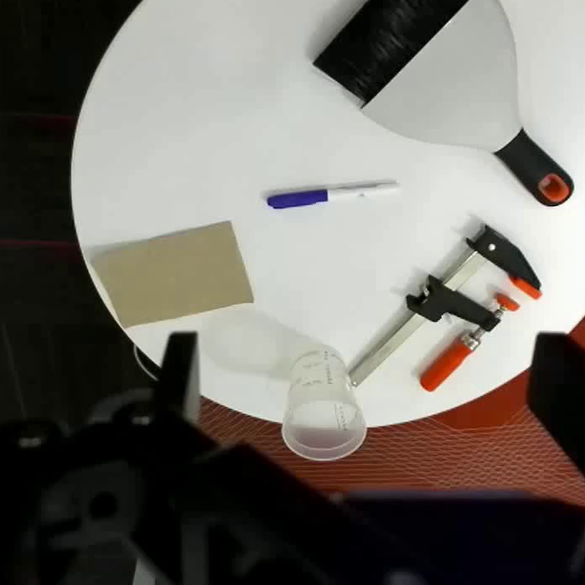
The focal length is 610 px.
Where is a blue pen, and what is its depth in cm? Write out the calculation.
Pixel: (299, 198)
Endpoints: (267, 202), (398, 185)
Size in pixels = √((398 − 267)² + (202 − 185)²) = 132 px
Physical size ≈ 13.7 cm
Distance = focal length × physical size / size in pixels = 610 × 13.7 / 132 = 63.3 cm
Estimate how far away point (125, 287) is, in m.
0.70
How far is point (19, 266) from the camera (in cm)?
147.5
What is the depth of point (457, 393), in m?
0.79
